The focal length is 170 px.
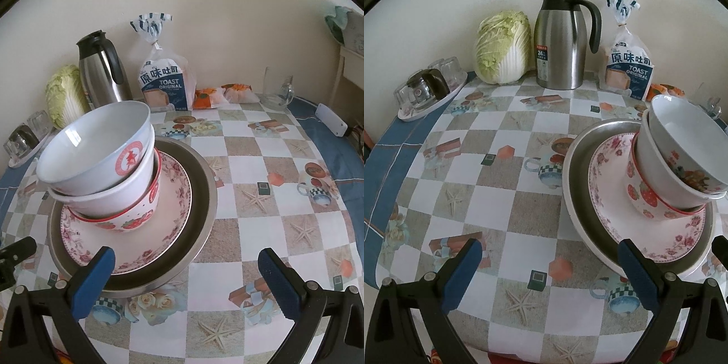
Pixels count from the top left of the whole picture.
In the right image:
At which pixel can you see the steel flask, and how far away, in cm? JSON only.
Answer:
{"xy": [564, 45], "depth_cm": 29.3}

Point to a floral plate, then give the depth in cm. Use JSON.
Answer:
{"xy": [608, 201], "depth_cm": 19.6}

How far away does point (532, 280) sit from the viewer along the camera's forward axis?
0.604 ft

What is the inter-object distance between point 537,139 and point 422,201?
0.766ft

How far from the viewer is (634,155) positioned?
15.4cm

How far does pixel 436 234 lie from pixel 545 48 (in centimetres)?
42.3

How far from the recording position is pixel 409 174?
27.2 centimetres

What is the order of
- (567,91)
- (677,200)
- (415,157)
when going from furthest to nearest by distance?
(567,91), (415,157), (677,200)

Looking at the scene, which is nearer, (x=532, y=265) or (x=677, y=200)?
(x=677, y=200)

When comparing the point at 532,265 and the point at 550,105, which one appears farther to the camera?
the point at 550,105

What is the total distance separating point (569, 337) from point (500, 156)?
28.8 cm

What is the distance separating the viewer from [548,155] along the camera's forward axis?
0.28m

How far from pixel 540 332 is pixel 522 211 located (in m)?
0.17

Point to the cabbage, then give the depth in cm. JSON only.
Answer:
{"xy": [502, 53], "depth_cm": 30.9}

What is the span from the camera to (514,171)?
0.27 meters

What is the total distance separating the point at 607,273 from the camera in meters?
0.18

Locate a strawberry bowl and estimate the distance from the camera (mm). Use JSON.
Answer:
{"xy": [648, 196], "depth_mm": 143}

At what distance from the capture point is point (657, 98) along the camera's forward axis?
0.13m

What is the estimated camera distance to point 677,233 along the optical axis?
0.17 m

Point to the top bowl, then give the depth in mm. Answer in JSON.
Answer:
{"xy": [689, 140], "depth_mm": 135}

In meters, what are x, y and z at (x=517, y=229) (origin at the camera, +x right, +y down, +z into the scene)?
(-0.037, 0.062, 0.219)

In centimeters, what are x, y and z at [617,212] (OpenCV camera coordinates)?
(8.5, 3.6, 19.0)

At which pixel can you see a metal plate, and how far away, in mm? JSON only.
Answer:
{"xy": [577, 196], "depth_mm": 179}
